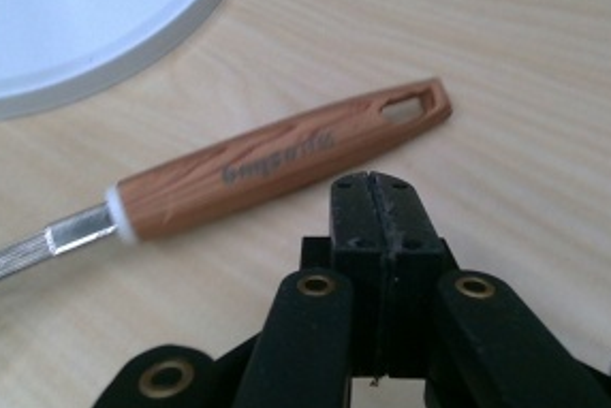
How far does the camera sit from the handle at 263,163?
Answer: 151 mm
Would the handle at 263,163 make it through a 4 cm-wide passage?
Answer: Yes
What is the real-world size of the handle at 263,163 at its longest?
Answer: 120 mm
